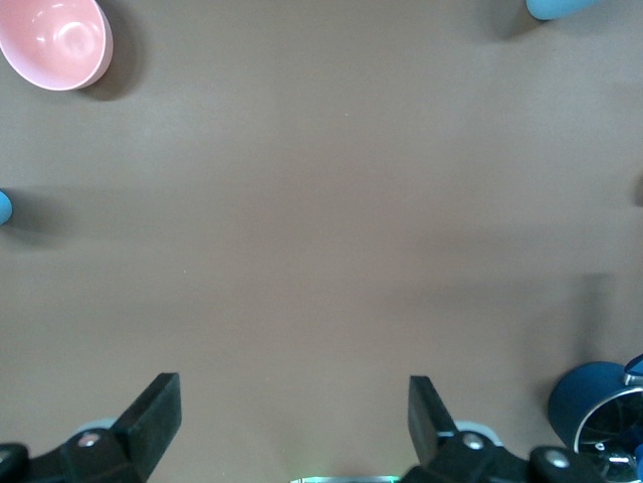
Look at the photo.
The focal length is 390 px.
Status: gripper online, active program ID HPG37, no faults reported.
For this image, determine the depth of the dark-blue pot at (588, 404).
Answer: Roughly 0.559 meters.
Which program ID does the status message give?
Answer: HPG37
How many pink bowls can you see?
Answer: One
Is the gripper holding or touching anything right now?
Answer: Nothing that can be seen
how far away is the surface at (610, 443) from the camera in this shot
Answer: Close to 0.593 meters.
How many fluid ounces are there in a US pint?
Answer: 16 fluid ounces
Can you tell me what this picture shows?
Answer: A camera view over a plain greyish-beige surface, with black gripper fingers at the bottom, a pink bowl at the top left, a dark blue container at the bottom right and a few light blue objects partly in view at the edges.
